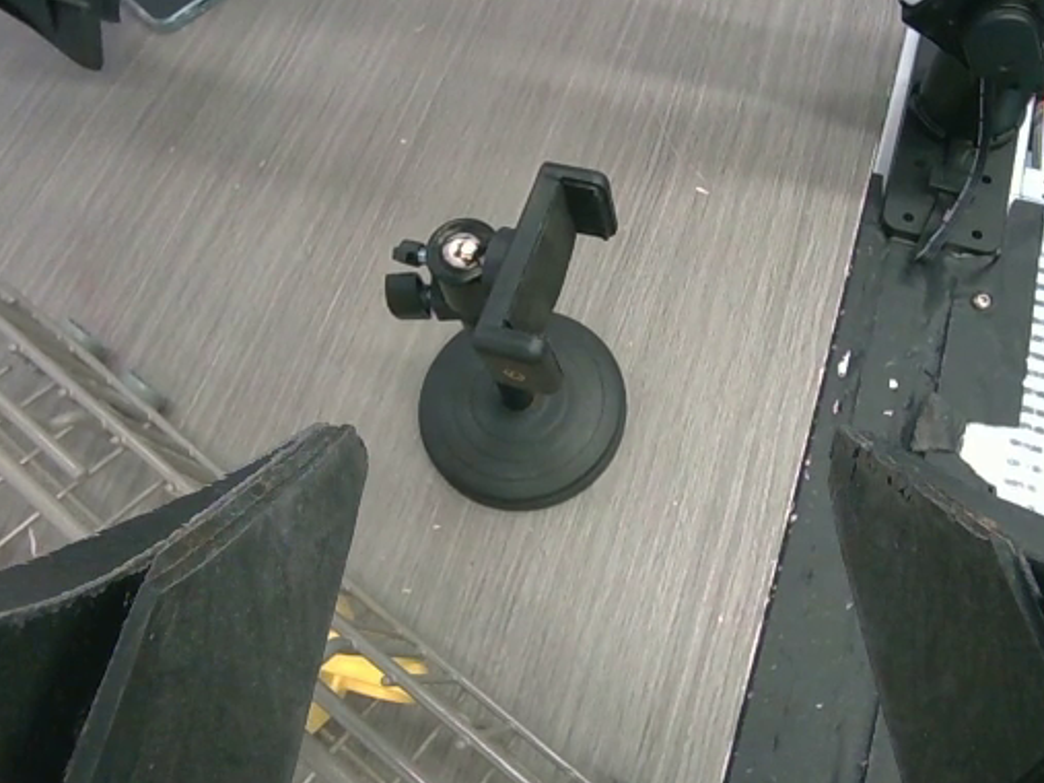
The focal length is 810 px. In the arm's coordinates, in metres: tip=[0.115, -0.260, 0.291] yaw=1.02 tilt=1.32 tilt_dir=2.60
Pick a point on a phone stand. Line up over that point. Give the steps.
Phone stand: pixel (524, 427)
Going straight down, the gripper lands at: (624, 623)
Gap right in the picture: about -0.051 m
Gap up in the picture: about 0.094 m
Picture right, in the arm's axes = (cos(yaw), sin(yaw)) = (cos(1.02), sin(1.02)) = (0.523, 0.852)
Picture up, in the arm's axes = (-sin(yaw), cos(yaw)) = (-0.852, 0.523)
Move = gap right * picture right + gap up * picture up = -0.051 * (0.523, 0.852) + 0.094 * (-0.852, 0.523) = (-0.107, 0.006) m
Target = tip + move = (0.115, -0.260) + (-0.107, 0.006) = (0.008, -0.254) m
Length of the move = sqrt((-0.107)^2 + 0.006^2) = 0.107 m
Lined up already (within 0.02 m)? 0.107 >= 0.02, so no
